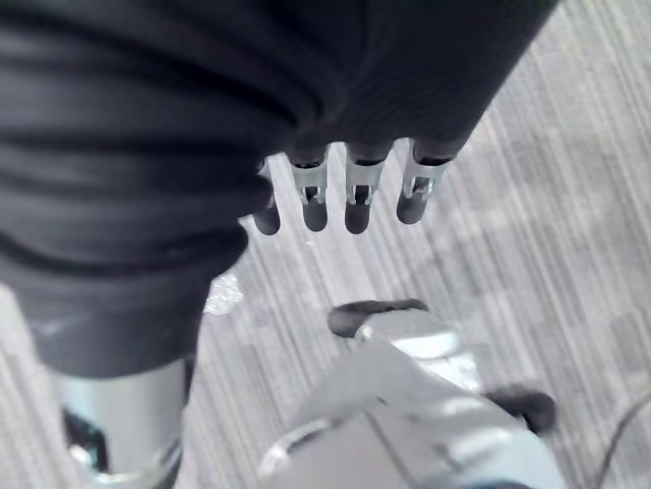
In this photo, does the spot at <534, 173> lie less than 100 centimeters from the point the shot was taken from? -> Yes
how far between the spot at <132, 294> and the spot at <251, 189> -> 3.2 centimeters
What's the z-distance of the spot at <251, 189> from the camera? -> 6.9 centimeters
